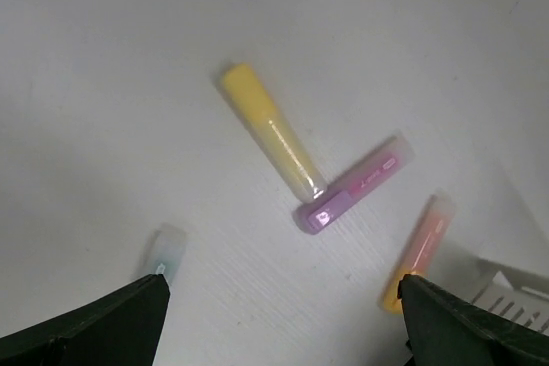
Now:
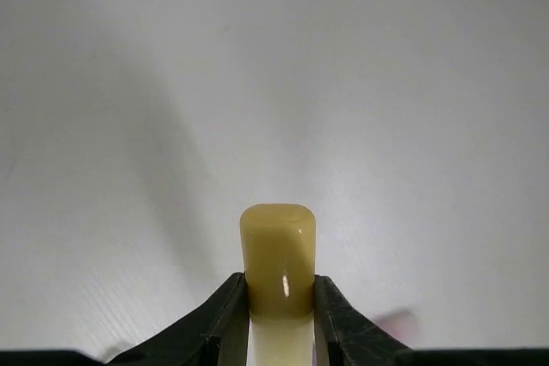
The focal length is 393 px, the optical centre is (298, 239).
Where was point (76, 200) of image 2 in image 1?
[96, 98]
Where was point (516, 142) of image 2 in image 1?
out of view
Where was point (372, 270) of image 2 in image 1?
[370, 109]
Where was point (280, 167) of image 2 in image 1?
[259, 29]
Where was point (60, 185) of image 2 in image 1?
[79, 87]
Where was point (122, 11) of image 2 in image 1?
out of view
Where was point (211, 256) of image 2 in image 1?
[225, 125]
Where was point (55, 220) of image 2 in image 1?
[84, 121]
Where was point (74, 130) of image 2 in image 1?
[77, 34]
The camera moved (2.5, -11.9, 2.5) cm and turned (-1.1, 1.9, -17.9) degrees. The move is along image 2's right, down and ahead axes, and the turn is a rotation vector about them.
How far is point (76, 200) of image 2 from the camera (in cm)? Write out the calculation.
Same point in image 1: (96, 98)
Lens distortion: small
Corrected for the turn = (96, 98) rotated by (1.1, -1.9, 17.9) degrees = (134, 28)
Shift in y = 28 - 200 = -172 px
Pixels from centre = 28 - 239 = -211 px
Depth = (focal length · move down - pixels from centre · move ahead) / shift = (393 · (-11.9) - (-211) · 2.5) / (-172) = (-4676.7 - (-527.5)) / (-172) = -4149.2 / (-172) = 24.1 cm
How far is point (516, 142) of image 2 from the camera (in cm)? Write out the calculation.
Same point in image 1: out of view, so can't triangulate
Estimated depth ≈ 31.1 cm
